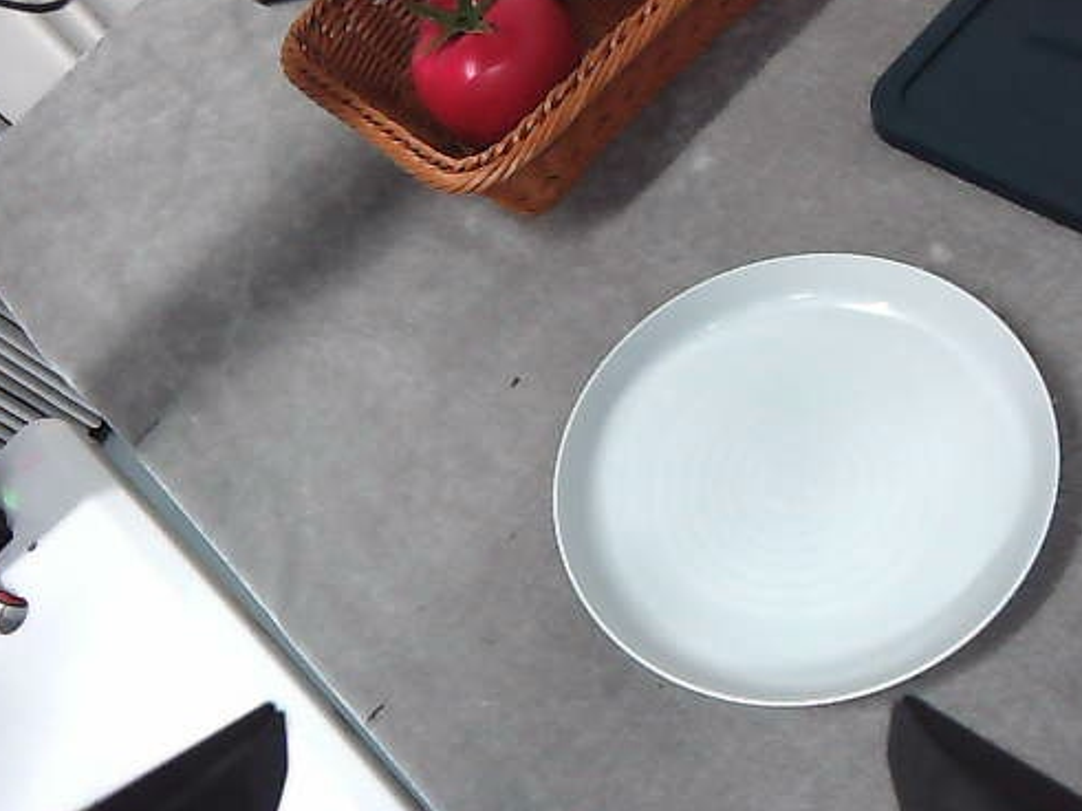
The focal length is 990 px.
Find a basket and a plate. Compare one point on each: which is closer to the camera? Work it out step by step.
Basket: at (529, 146), depth ≈ 42.7 cm
Plate: at (807, 474), depth ≈ 38.1 cm
Comparison: 38.1 < 42.7
Answer: plate
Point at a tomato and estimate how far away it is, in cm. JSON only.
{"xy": [494, 58], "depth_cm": 44.9}
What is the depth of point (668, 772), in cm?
35.6
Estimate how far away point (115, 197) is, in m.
0.628
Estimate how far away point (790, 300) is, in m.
0.411
